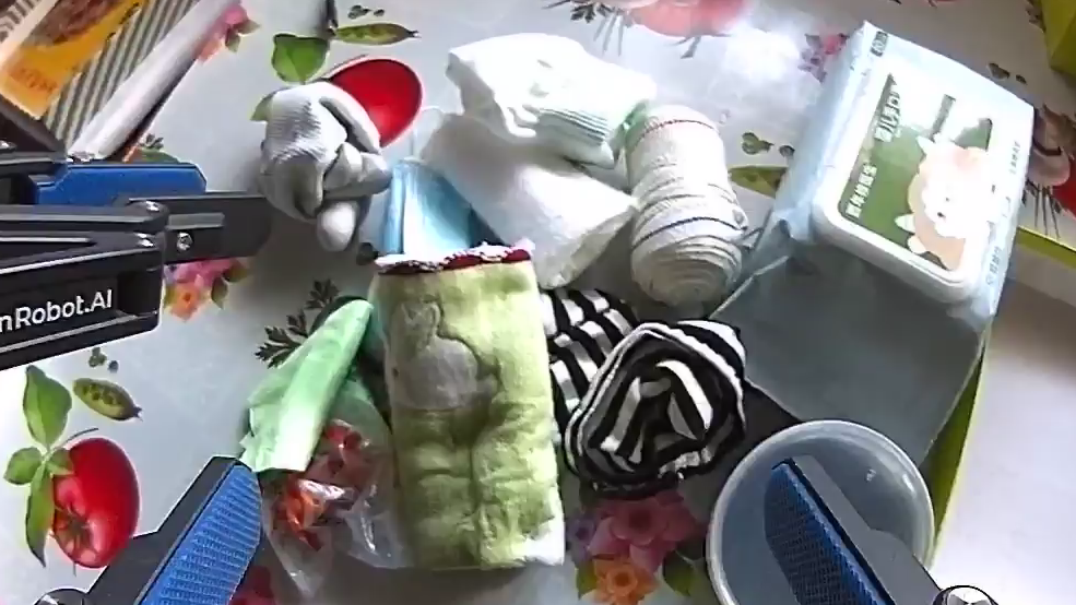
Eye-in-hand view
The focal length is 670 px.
the green rabbit towel at pixel x=469, y=384 len: 10.2 cm
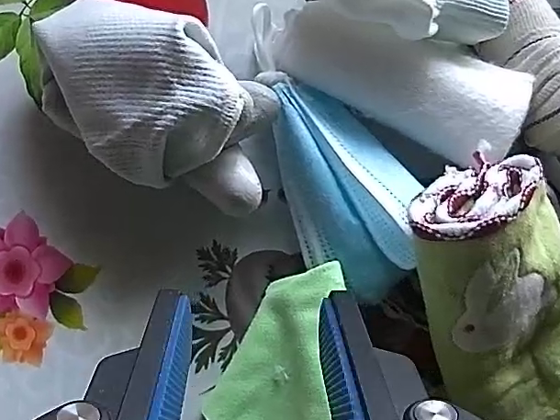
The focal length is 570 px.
the blue face mask at pixel x=347, y=192 len: 7.9 cm
